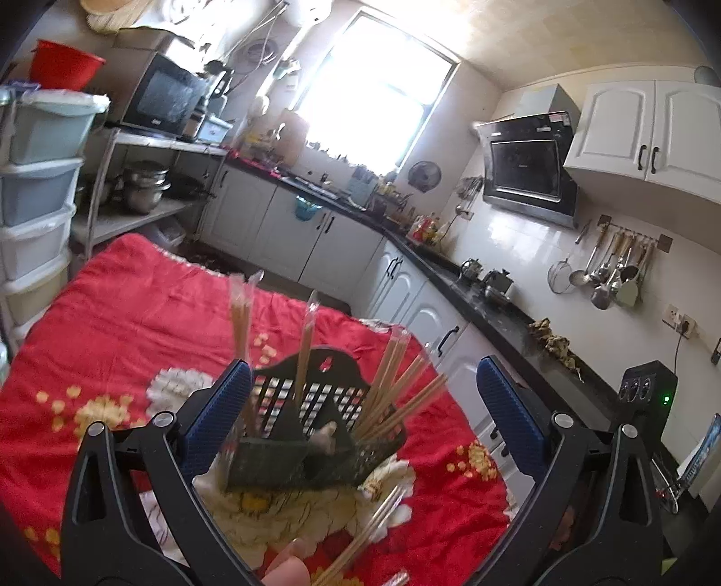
<question>How far apart, point to point, are the surface at (524, 205) and the surface at (544, 398)? Use centimetres. Leave out the unit.</question>
<answer>130</answer>
<question>Which sits closer to the camera, the surface at (460, 225) or the surface at (464, 439), in this frame?</question>
<answer>surface at (464, 439)</answer>
<question>Please report the distance between the lens and the surface at (272, 477). Use centimetres. Leave out the unit.</question>
<answer>22</answer>
<question>Hey, which is nearer the camera, the surface at (524, 205) or the surface at (389, 107)?</question>
<answer>surface at (524, 205)</answer>
